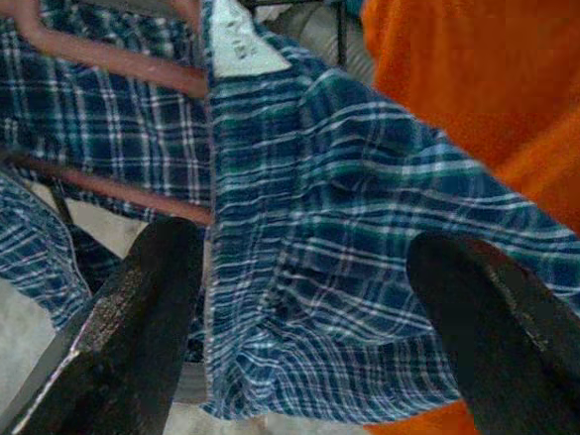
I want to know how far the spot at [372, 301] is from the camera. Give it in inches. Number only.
5.1

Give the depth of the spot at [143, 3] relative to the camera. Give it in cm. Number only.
12.1

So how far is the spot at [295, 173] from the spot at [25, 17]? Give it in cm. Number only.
9.3

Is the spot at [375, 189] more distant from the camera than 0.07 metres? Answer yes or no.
yes

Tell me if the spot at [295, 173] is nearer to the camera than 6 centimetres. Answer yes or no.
no

